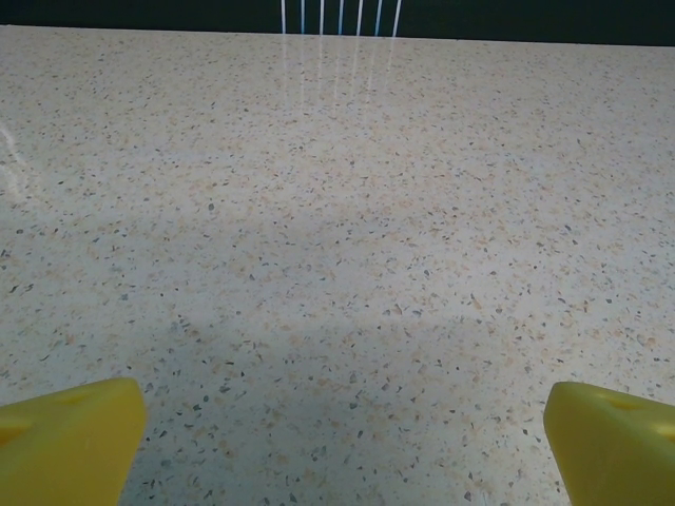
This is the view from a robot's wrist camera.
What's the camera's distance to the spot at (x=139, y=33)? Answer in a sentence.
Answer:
The spot at (x=139, y=33) has a depth from the camera of 0.382 meters.
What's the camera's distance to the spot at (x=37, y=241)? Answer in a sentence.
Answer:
The spot at (x=37, y=241) has a depth from the camera of 0.213 meters.
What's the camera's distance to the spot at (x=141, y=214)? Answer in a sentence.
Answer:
The spot at (x=141, y=214) has a depth from the camera of 0.230 meters.
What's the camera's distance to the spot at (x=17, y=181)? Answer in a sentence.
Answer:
The spot at (x=17, y=181) has a depth from the camera of 0.241 meters.
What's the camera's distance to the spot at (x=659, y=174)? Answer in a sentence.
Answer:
The spot at (x=659, y=174) has a depth from the camera of 0.287 meters.
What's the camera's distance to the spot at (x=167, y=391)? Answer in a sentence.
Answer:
The spot at (x=167, y=391) has a depth from the camera of 0.167 meters.
